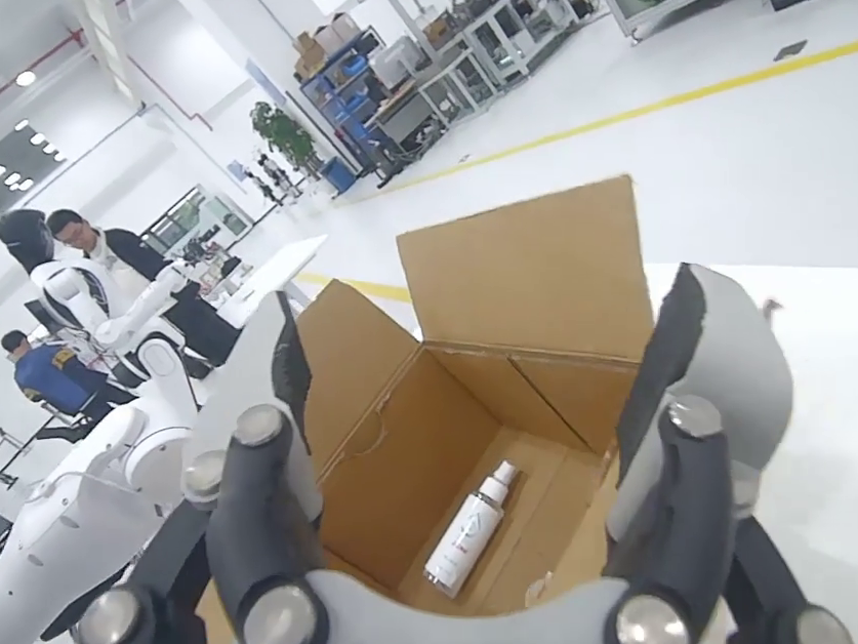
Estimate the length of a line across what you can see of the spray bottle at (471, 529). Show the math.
Real span ≈ 13.5 cm
Edge pixels: (436, 586), (512, 464)
Span in pixels = √((512 − 436)² + (586 − 464)²) = 144 px
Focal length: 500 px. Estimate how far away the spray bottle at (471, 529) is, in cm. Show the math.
Distance = focal length × real span ÷ span in pixels = 500 × 13.5 ÷ 144 = 46.9 cm
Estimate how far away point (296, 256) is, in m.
2.362
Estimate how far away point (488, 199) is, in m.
3.168
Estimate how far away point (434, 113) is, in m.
5.857
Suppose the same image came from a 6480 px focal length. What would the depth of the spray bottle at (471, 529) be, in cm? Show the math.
Distance = focal length × real span ÷ span in pixels = 6480 × 13.5 ÷ 144 = 607.5 cm
